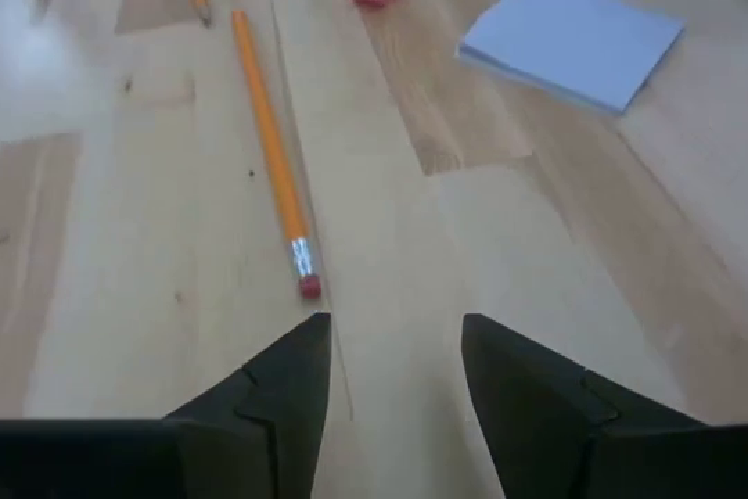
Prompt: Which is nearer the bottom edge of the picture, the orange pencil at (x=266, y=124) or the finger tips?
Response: the finger tips

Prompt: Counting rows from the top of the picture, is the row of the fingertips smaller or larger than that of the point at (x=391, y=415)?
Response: smaller

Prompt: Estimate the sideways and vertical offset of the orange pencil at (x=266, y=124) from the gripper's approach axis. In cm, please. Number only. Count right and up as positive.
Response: -4.7, 3.9

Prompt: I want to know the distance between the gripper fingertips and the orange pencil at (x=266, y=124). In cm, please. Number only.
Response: 11.4

